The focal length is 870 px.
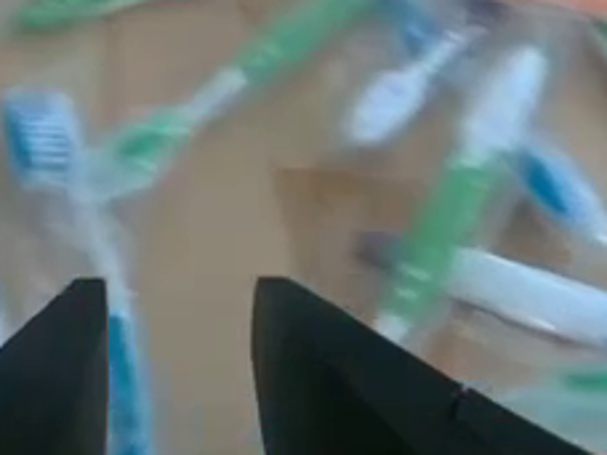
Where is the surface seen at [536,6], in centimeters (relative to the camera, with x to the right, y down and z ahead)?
(7.2, -7.1, 29.1)

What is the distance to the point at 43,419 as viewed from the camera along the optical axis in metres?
0.066

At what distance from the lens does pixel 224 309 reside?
194mm

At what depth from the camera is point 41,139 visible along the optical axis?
19.3cm

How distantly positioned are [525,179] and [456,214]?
3.1 cm

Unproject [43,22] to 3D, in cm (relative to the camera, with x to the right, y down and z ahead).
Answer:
(-7.1, -5.7, 22.8)

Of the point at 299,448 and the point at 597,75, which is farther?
the point at 597,75

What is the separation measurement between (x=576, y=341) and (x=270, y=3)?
130 millimetres

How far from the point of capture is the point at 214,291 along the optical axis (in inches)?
7.73

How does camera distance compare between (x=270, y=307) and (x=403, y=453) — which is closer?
(x=403, y=453)

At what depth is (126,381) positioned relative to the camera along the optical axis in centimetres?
17.0

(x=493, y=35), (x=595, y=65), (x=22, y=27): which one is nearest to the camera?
(x=22, y=27)

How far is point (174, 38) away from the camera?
0.245m

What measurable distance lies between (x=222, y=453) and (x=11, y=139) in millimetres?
85

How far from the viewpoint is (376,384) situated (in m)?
0.079

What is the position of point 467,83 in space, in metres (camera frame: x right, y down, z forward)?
(0.047, -0.043, 0.268)

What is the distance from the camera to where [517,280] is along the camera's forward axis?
0.222 meters

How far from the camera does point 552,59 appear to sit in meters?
0.300

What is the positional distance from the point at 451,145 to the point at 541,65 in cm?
4.1

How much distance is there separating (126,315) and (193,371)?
1.8 centimetres

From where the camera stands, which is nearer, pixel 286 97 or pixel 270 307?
pixel 270 307

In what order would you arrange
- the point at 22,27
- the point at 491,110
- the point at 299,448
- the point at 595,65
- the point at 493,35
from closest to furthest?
the point at 299,448
the point at 22,27
the point at 491,110
the point at 493,35
the point at 595,65

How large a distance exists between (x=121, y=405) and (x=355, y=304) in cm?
6.4
